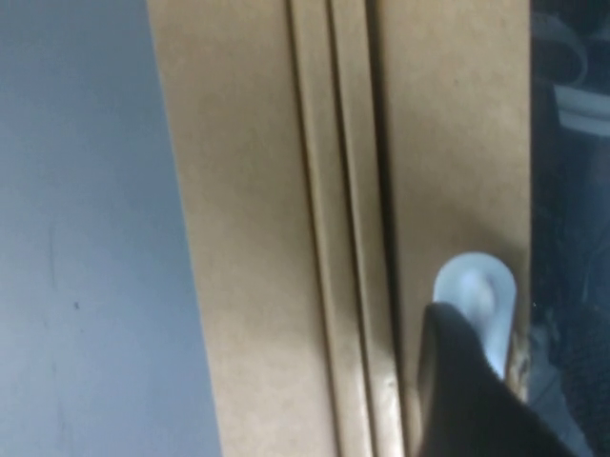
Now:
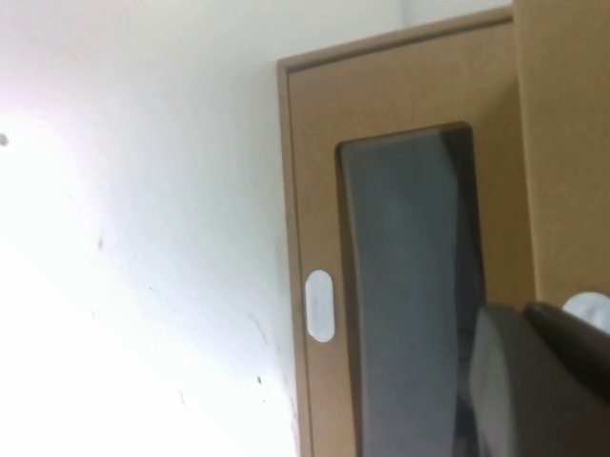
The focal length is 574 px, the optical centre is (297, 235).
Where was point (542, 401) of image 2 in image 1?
on the gripper
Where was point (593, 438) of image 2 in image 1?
on the gripper
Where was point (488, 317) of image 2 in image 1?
on the gripper
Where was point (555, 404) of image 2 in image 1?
on the gripper
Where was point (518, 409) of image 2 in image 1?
on the gripper
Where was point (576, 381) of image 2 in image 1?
on the gripper
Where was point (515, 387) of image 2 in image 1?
on the gripper
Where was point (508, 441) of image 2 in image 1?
on the gripper
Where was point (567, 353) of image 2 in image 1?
on the gripper
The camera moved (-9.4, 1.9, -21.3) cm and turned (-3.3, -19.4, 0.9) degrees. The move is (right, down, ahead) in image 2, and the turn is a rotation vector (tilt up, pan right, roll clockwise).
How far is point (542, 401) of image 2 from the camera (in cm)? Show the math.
In image 1: it moves with the camera, so can't triangulate
Depth ~ 7.2 cm
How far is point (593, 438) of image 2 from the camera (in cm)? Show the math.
In image 1: it moves with the camera, so can't triangulate
Depth ~ 6.0 cm
